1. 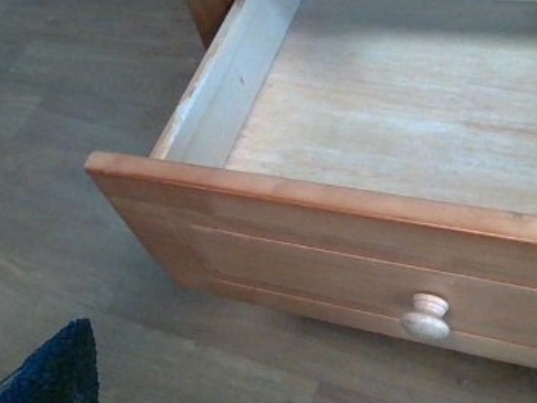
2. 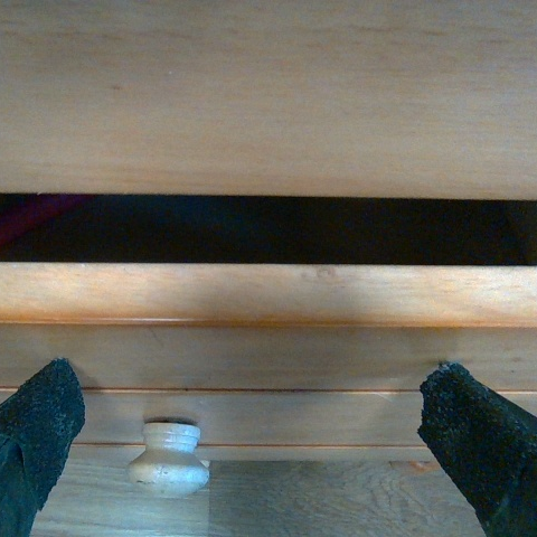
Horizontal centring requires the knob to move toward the right.
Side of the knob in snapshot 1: right.
